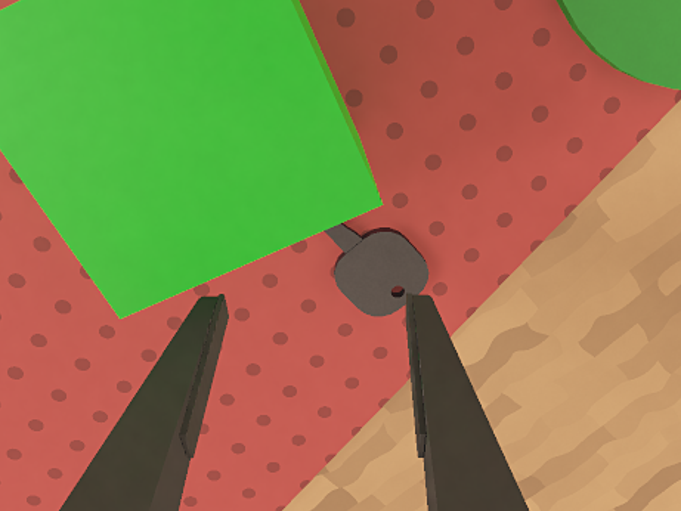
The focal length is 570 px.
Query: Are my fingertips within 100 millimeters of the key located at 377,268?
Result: yes
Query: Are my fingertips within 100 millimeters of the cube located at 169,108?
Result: yes
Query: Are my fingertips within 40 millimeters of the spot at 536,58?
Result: no
